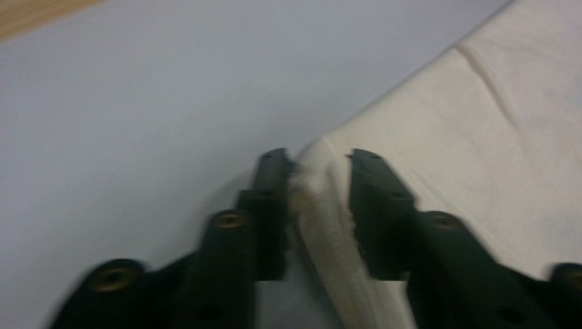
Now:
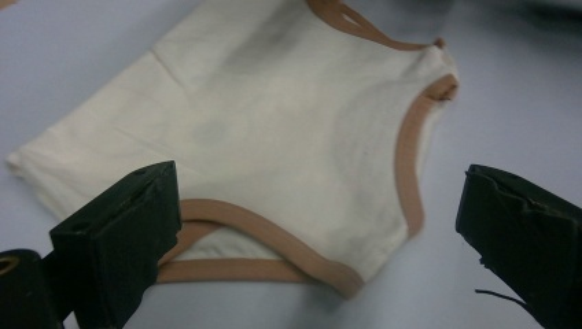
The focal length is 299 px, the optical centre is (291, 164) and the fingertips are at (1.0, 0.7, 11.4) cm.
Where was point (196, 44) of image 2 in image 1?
[534, 60]
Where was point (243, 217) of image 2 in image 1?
out of view
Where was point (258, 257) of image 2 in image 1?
out of view
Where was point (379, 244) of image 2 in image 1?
out of view
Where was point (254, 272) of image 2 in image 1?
out of view
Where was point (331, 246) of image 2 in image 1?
out of view
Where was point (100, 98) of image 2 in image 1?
[391, 110]
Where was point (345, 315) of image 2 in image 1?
out of view
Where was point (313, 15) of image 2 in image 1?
out of view
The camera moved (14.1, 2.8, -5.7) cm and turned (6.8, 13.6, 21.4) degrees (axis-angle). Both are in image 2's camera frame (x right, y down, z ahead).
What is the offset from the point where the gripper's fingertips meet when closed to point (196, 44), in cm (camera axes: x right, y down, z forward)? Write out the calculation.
In image 1: (534, 60)
Lens distortion: small
Without the rotation = (534, 60) rotated by (-6.8, -13.6, -21.4) degrees = (390, 53)
Disparity in x = 390 - 196 = 194 px
Pixels from centre = 390 - 291 = 99 px
Depth = (focal length * move right - pixels from centre * move ahead) / disparity = (299 * 14.1 - 99 * (-5.7)) / 194 = (4215.9 - (-564.3)) / 194 = 4780.2 / 194 = 24.6 cm
Right of the camera = (x - centre x) * depth / focal length = (196 - 291) * 24.6 / 299 = -7.8 cm
Down from the camera = (y - centre y) * depth / focal length = (44 - 164) * 24.6 / 299 = -9.9 cm
From the fingertips = (right, down, depth) - fingertips = (-7.8, -9.9, 24.6) - (1.0, 0.7, 11.4) = (-8.8, -10.6, 13.2) cm
Between the fingers? no
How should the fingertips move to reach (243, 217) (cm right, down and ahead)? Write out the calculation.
In image 1: out of view, so can't triangulate
Depth by eye ~ 16.4 cm
Right of the camera = (x - centre x) * depth / focal length = (243 - 291) * 16.4 / 299 = -2.6 cm
Down from the camera = (y - centre y) * depth / focal length = (217 - 164) * 16.4 / 299 = 2.9 cm
From the fingertips = (right, down, depth) - fingertips = (-2.6, 2.9, 16.4) - (1.0, 0.7, 11.4) = (-3.6, 2.2, 5.0) cm
Between the fingers? no
